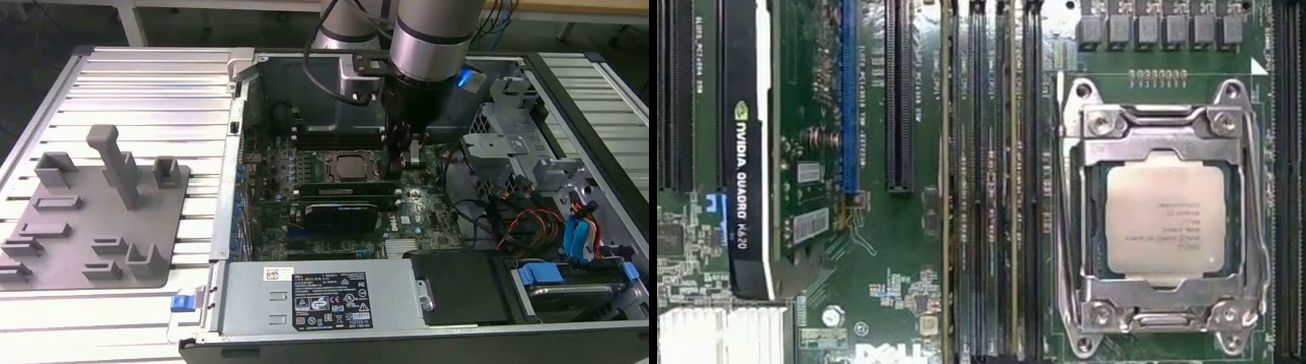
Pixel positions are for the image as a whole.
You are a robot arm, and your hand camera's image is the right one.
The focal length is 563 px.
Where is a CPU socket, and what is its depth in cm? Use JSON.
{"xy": [1162, 218], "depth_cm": 20.1}
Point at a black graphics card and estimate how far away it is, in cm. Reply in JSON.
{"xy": [748, 132], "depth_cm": 13.7}
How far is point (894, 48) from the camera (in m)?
0.204
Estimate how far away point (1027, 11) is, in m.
0.205
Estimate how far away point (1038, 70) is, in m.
0.205
